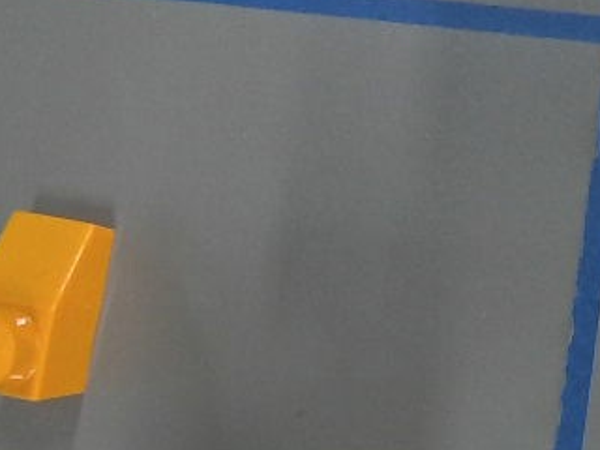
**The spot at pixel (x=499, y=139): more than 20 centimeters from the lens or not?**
Yes.

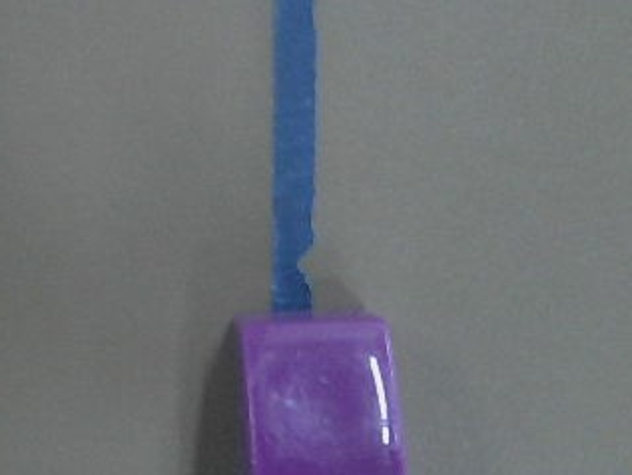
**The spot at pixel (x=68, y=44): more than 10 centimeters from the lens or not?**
Yes.

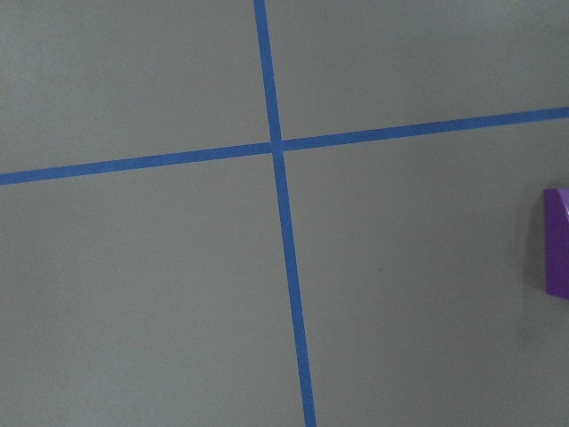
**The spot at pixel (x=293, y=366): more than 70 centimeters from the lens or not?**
No.

